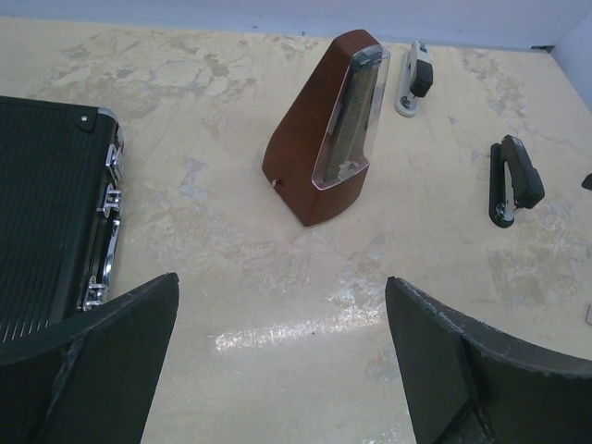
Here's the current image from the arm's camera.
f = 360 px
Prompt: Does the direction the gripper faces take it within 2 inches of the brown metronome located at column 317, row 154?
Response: no

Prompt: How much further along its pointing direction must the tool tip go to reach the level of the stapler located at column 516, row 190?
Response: ~10.6 inches

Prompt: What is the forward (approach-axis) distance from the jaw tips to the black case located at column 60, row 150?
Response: ~7.9 inches

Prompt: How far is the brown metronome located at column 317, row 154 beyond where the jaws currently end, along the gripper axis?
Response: ~8.2 inches

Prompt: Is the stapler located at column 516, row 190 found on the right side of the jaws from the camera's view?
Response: yes

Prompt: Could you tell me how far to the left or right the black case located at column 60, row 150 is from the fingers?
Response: 8.7 inches to the left

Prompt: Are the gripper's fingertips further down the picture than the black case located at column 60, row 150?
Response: yes

